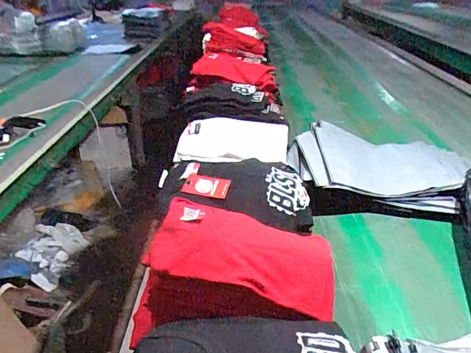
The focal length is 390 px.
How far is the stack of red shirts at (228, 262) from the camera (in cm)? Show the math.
Endpoints: (141, 296), (334, 295)
True size ≈ 31.5 cm
Size in pixels = √((334 − 141)² + (296 − 295)²) = 193 px
Distance from the camera = focal length × true size ÷ size in pixels = 390 × 31.5 ÷ 193 = 63.7 cm
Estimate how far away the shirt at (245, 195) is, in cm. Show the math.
Endpoints: (164, 180), (310, 201)
True size ≈ 32.6 cm
Size in pixels = √((310 − 164)² + (201 − 180)²) = 148 px
Distance from the camera = focal length × true size ÷ size in pixels = 390 × 32.6 ÷ 148 = 85.9 cm
